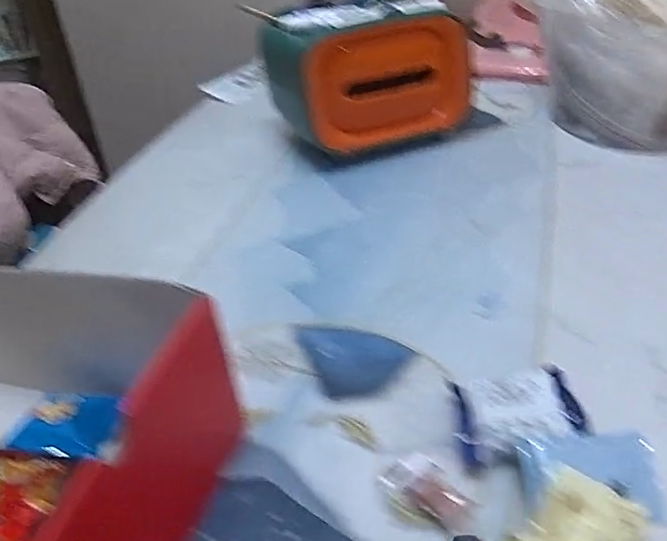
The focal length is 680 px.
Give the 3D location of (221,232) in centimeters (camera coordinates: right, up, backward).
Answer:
(-10.2, 3.6, -63.2)

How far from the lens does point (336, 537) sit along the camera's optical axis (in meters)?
0.357

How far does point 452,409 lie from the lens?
427 mm

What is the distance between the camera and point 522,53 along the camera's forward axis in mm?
928

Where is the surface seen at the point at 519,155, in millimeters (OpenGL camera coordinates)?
(195, 123, -702)

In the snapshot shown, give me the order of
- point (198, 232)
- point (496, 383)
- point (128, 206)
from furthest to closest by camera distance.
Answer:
1. point (128, 206)
2. point (198, 232)
3. point (496, 383)

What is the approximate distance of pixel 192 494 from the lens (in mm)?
361

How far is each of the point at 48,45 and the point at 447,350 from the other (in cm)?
274.6

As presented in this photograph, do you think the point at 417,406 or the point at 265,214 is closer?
the point at 417,406

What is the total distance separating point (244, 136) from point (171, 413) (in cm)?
52.4

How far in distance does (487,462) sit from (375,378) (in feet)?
0.344

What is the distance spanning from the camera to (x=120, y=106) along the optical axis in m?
1.379

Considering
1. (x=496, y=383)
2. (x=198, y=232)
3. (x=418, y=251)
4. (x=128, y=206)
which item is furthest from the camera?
(x=128, y=206)

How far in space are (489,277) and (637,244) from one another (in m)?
0.145

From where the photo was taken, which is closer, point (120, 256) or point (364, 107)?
point (120, 256)

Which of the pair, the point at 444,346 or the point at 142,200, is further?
the point at 142,200

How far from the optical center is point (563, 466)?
34.2 cm

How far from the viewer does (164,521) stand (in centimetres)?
33.2

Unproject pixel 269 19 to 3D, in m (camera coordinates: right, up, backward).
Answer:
(-0.059, 0.266, -0.695)

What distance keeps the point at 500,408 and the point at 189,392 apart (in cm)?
18.2

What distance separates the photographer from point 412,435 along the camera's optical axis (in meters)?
0.412

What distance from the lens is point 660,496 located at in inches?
13.76

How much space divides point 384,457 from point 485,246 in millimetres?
236
